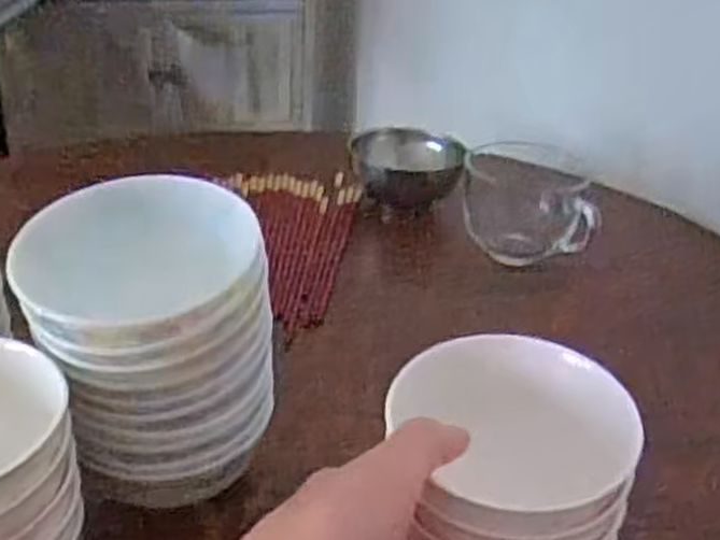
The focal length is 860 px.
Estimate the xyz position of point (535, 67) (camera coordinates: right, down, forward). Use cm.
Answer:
(26.5, -30.6, 129.3)

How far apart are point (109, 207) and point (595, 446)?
25.5cm

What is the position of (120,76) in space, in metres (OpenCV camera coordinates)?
(-0.459, -0.370, 1.657)

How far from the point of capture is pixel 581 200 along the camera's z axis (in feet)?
2.274

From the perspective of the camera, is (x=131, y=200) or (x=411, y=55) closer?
(x=131, y=200)

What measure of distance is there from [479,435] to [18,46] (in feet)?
4.640

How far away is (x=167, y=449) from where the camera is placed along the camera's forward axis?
0.413 meters

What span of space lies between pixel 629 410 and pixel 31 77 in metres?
1.458

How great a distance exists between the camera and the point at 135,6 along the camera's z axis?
160.8 cm

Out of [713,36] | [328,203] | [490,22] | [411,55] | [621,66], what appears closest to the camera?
[328,203]

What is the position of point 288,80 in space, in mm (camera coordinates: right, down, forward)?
(-144, -385, 1746)

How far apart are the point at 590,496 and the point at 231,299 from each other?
17.1 centimetres

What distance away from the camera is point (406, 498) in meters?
0.318

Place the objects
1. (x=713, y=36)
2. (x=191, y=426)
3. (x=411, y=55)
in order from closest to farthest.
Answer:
(x=191, y=426), (x=713, y=36), (x=411, y=55)

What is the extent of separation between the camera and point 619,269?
0.784m

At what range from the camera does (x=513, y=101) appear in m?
1.343

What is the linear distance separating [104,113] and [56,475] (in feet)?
4.649

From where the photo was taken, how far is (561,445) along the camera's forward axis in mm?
350

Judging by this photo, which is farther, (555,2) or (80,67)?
(80,67)

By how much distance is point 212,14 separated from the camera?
1.648m

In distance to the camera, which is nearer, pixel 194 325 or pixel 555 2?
pixel 194 325

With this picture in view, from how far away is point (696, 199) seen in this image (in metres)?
1.030

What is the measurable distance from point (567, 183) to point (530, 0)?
63.4 cm
